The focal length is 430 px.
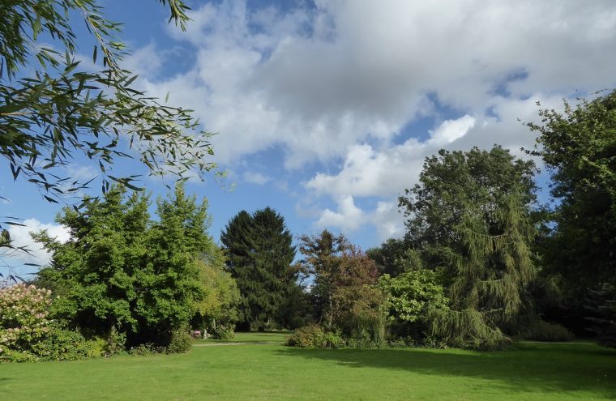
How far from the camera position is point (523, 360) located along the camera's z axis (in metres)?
17.2

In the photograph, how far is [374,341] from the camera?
2433 cm

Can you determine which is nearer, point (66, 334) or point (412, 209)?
point (66, 334)

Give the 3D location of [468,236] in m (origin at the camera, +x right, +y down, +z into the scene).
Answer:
(8.83, 2.01, 23.59)

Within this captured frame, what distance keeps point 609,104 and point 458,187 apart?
854 inches

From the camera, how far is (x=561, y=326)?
30.0m

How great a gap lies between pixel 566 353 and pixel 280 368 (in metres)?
14.0

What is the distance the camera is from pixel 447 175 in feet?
133

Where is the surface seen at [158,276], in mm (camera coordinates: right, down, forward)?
(-6969, 3550, 19922)

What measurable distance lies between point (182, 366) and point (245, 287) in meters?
36.0

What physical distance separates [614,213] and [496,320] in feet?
44.4

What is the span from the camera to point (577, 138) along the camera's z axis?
14.9 meters

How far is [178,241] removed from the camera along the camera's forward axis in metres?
20.5

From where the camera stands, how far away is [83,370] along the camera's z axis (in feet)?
48.4

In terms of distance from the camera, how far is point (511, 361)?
17.0 meters

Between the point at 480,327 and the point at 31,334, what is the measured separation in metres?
21.1

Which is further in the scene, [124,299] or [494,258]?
[494,258]

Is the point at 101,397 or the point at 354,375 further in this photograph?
the point at 354,375

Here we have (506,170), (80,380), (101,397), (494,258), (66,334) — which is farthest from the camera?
(506,170)

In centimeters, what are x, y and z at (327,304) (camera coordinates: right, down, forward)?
(120, 629, 2592)

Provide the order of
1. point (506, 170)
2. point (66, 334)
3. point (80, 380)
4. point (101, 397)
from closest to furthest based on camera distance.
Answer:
point (101, 397) < point (80, 380) < point (66, 334) < point (506, 170)

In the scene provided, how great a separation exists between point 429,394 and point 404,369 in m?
5.16

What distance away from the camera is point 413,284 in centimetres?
2503
